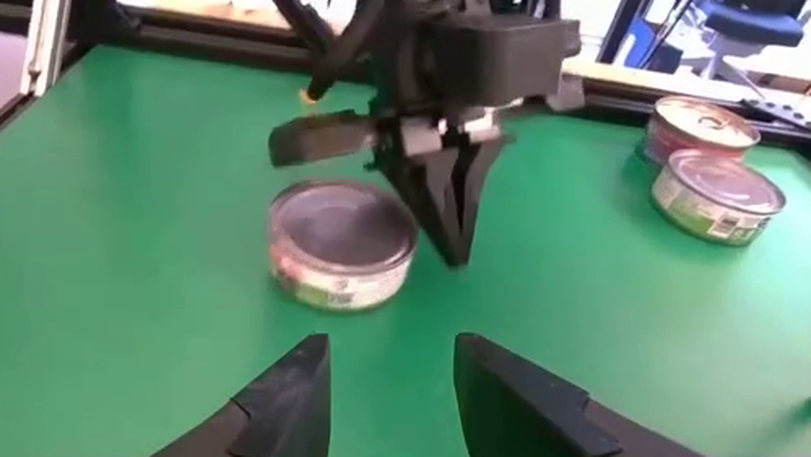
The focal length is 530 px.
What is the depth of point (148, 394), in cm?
24.4
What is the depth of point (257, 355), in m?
0.269
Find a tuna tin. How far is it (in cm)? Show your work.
Location: (342, 241)
Opposite edges: (268, 245), (415, 245)
Apparent span = 415 − 268 = 147 px
Actual span ≈ 8.1 cm
Distance = focal length × actual span ÷ apparent span = 530 × 8.1 ÷ 147 = 29.2 cm
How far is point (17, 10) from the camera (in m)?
0.514
